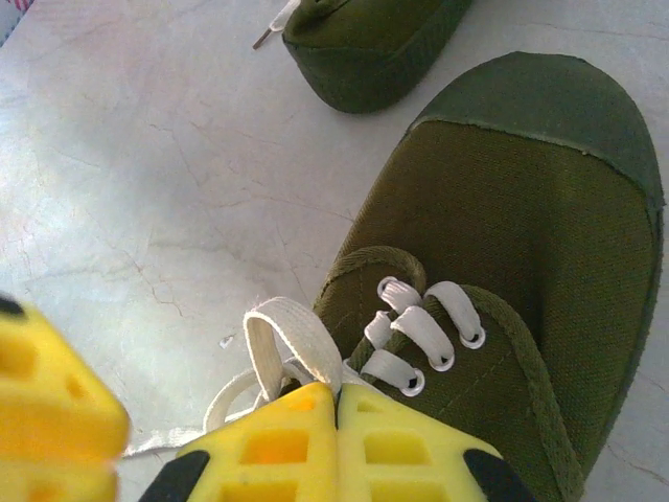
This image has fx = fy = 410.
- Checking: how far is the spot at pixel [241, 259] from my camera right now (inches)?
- 9.0 inches
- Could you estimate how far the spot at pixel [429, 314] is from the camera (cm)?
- 12.1 centimetres
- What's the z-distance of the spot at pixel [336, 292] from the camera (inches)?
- 5.6 inches
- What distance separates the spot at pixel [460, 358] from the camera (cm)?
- 12.4 centimetres
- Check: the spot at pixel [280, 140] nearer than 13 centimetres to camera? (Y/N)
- N
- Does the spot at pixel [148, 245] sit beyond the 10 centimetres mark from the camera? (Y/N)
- Y
